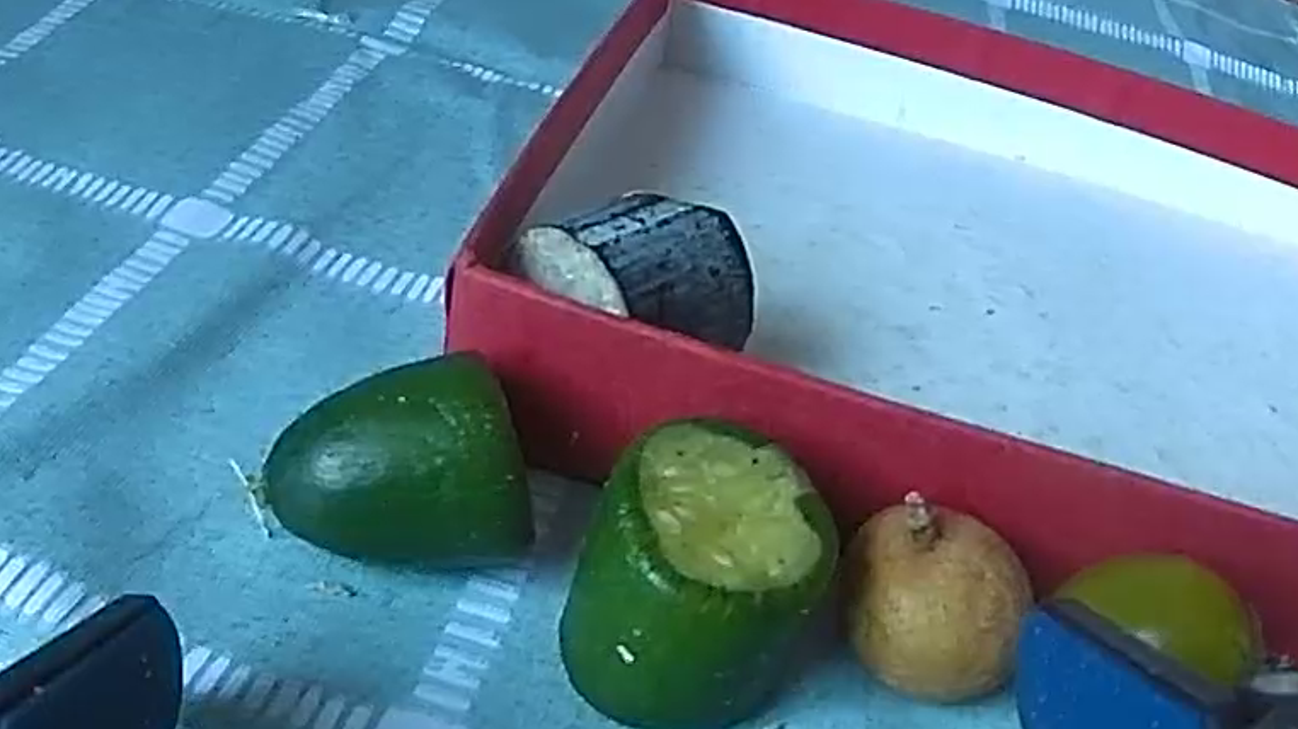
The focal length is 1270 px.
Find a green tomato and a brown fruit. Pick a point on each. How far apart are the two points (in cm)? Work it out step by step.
Green tomato: pixel (1167, 607), depth ≈ 16.0 cm
Brown fruit: pixel (936, 602), depth ≈ 16.9 cm
Difference in the image plane ≈ 3.2 cm
Depth difference = 16.9 - 16.0 = 0.9 cm
Distance = √(difference in the image plane² + depth difference²) = √(3.2² + 0.9²) = 3.3 cm
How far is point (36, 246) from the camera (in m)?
0.24
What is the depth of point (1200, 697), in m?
0.10
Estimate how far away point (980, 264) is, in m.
0.29
